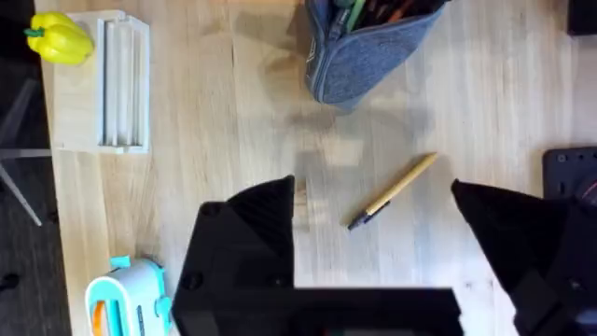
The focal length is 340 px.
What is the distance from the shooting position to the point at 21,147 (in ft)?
5.159

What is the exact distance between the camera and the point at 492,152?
41.7 centimetres

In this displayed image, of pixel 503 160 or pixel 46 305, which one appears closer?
pixel 503 160

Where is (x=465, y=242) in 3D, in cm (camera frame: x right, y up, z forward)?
(21.4, -8.9, 43.1)

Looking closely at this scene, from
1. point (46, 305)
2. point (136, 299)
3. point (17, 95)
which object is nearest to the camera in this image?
point (136, 299)

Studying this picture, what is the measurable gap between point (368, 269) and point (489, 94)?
267 mm

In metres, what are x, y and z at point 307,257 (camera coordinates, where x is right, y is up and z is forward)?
(0.016, -0.119, 0.472)

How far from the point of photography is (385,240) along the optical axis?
45.0cm

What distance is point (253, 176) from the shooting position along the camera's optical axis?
1.577 feet

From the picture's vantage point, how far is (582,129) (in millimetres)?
396

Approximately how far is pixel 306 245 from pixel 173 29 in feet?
1.189

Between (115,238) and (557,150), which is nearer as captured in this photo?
(557,150)

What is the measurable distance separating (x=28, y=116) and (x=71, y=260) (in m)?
1.367

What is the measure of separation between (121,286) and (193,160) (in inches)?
7.43

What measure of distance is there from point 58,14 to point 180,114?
181 millimetres

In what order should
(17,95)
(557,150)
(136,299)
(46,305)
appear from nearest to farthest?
1. (557,150)
2. (136,299)
3. (17,95)
4. (46,305)

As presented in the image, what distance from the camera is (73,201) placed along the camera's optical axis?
1.796ft

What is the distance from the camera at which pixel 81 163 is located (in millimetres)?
538

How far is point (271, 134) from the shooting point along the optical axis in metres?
0.471

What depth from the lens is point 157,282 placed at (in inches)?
19.33

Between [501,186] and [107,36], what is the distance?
547 millimetres

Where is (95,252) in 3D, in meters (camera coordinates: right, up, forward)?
(-0.321, -0.130, 0.546)
